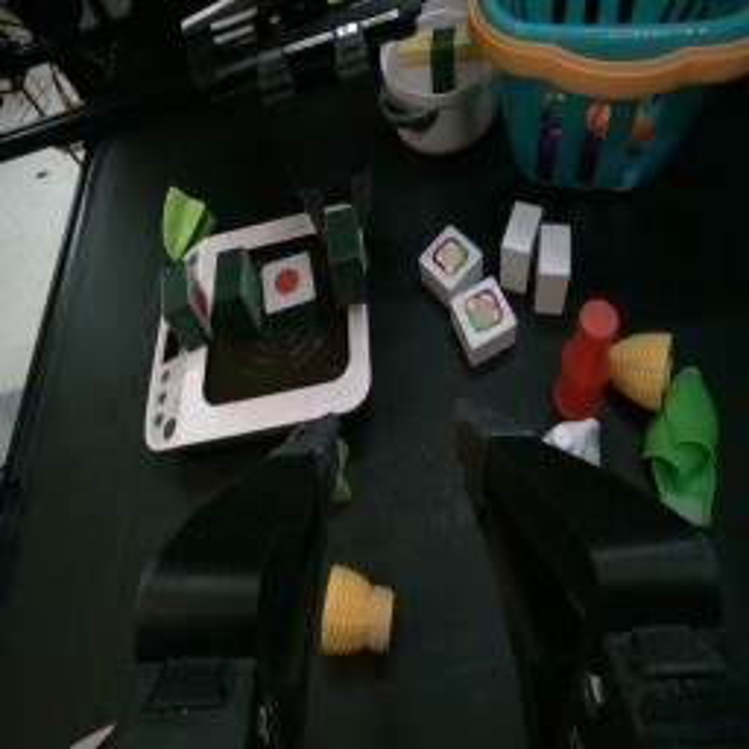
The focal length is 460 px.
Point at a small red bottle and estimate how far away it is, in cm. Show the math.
Position in the image: (580, 384)
Edges: (562, 354), (607, 364)
Span in the image = √((607 - 562)² + (364 - 354)²) = 46 px
Actual span ≈ 2.6 cm
Depth = focal length × actual span / span in the image = 460 × 2.6 / 46 = 26.0 cm
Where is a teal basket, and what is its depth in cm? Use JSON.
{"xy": [598, 95], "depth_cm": 27.9}
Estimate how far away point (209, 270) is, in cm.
38.9
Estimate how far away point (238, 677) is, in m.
0.070
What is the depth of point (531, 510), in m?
0.094
